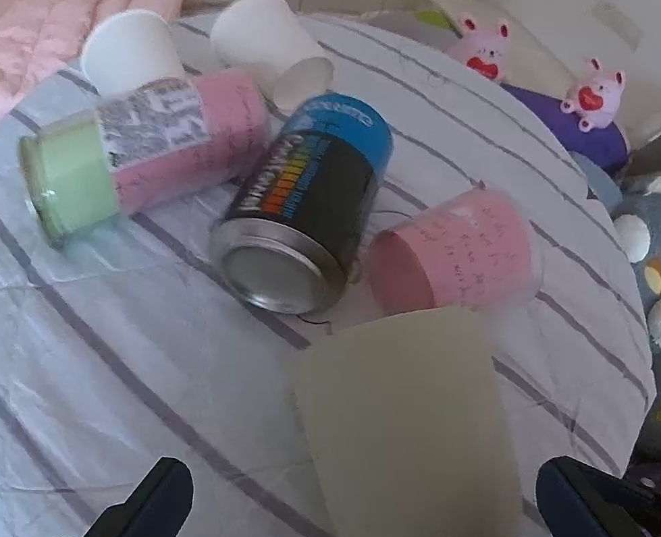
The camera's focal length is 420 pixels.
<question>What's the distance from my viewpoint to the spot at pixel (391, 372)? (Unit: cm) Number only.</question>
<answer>12.1</answer>
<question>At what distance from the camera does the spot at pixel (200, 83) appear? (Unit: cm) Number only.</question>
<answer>20.1</answer>
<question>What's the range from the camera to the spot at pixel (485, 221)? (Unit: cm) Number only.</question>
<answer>18.8</answer>
